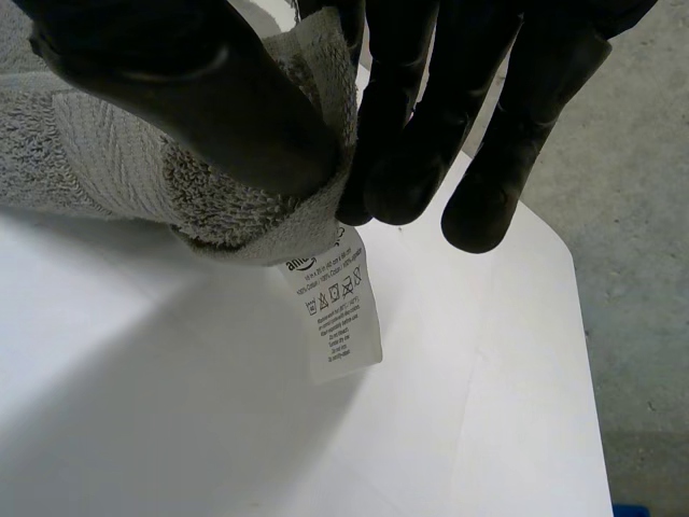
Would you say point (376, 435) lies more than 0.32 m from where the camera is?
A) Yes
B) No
B)

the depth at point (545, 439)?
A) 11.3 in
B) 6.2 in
A)

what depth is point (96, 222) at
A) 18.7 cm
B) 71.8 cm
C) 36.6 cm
A)

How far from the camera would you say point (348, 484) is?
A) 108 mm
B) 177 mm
B)

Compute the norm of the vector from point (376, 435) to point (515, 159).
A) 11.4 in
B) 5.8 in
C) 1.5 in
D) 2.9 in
B)

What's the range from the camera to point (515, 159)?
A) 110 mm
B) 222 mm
A)

